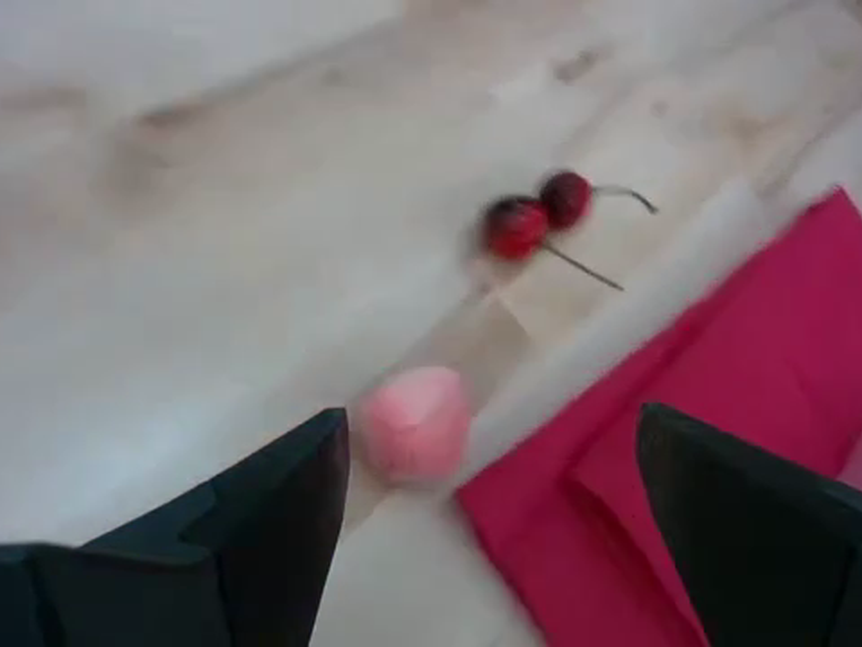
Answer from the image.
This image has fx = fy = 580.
Which direction along the image's vertical axis must the gripper shift to point at the stem seen at (548,245)? Tell me briefly.
Answer:
Shift up, then it points at the stem seen at (548,245).
How much lateral travel brings the tool tip in line with the stem seen at (548,245), in metres? Tell me briefly.
Answer:
My estimate is 0.030 meters to the right.
Quick check: fingertips to the stem seen at (548,245), along the approach axis, how far, in metres? Tell me briefly.
Answer:
Around 0.113 meters forward.
